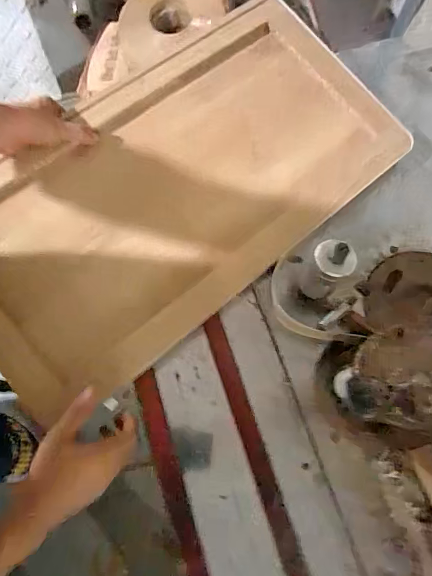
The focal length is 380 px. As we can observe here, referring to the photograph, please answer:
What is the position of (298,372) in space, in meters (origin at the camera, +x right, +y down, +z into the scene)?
(0.121, 0.125, 0.565)

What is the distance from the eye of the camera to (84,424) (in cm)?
49.0

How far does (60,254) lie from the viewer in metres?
0.555

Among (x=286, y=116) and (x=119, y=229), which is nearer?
(x=119, y=229)

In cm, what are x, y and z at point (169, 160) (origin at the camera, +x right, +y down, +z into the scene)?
(-7.8, -20.8, 63.4)

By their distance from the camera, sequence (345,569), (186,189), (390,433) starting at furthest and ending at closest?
(186,189) → (390,433) → (345,569)

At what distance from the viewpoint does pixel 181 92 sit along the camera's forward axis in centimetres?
65.7

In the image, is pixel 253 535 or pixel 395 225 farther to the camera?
pixel 395 225

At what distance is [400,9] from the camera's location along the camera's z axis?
72.77 inches

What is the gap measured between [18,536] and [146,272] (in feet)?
1.177

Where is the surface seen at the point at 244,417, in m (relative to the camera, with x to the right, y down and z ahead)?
(0.039, 0.186, 0.538)

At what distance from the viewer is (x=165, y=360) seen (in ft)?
1.837

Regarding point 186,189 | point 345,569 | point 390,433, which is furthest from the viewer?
point 186,189

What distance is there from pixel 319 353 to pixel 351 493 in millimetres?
190

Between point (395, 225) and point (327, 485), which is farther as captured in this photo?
point (395, 225)

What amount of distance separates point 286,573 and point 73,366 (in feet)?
1.242

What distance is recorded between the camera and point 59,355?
20.61 inches

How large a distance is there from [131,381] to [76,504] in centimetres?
16.2

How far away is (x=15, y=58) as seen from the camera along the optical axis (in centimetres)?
152.7

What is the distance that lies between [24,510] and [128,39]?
69.17 inches

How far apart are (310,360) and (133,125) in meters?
0.463

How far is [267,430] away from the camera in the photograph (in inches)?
21.04

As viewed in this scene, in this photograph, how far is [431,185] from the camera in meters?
0.689
